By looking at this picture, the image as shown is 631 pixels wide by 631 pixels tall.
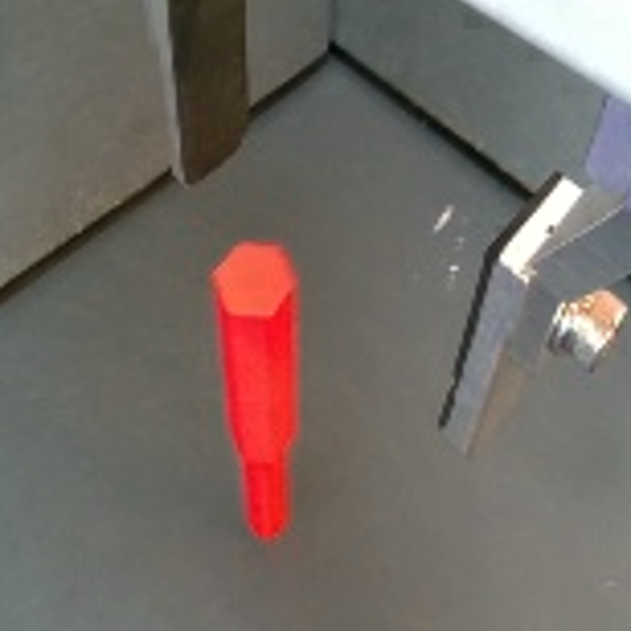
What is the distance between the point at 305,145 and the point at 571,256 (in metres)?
0.278

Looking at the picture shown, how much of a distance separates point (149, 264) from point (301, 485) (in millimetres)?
121

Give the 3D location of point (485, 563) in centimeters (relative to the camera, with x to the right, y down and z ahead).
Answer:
(6.5, 7.1, 24.2)

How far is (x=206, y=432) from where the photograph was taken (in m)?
0.270

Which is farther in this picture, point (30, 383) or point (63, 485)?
point (30, 383)

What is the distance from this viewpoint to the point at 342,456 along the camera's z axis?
0.265 meters

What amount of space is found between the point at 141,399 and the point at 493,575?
0.510ft

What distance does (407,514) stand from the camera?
253mm

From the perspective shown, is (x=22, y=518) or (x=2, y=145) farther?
(x=2, y=145)

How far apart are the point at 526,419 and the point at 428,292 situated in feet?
0.219

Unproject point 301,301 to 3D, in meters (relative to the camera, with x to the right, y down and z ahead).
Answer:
(-0.007, -0.005, 0.309)

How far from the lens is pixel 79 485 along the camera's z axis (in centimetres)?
25.4

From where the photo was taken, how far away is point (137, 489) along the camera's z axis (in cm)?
25.4

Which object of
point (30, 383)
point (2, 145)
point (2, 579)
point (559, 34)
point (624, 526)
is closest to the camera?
point (559, 34)

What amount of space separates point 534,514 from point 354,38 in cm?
24.8

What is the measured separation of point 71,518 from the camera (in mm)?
246

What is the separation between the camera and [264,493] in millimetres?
223

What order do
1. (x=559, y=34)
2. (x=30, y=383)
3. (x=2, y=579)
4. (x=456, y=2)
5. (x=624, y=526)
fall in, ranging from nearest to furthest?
1. (x=559, y=34)
2. (x=2, y=579)
3. (x=624, y=526)
4. (x=30, y=383)
5. (x=456, y=2)

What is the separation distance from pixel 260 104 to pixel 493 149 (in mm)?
136

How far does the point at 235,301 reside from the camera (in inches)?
6.73

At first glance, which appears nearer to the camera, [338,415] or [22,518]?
[22,518]

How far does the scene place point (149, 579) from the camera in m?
0.234

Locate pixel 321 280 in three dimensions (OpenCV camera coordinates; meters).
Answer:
(0.003, -0.012, 0.317)
